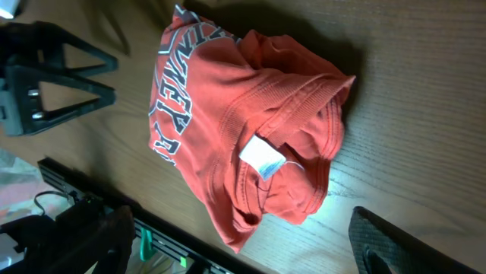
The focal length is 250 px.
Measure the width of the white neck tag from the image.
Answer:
It measures about 35 mm.
